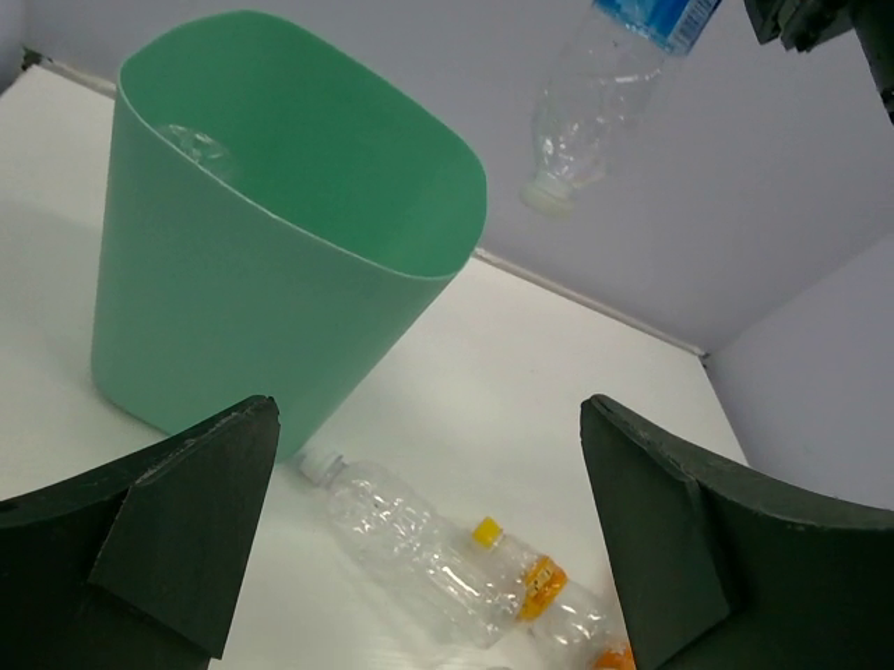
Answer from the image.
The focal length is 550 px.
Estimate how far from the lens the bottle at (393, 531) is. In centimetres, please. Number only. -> 47.7
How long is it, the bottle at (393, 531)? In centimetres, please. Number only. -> 22.1
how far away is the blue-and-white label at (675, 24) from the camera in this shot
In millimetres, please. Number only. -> 272
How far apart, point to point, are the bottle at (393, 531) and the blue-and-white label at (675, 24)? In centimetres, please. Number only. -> 41.8
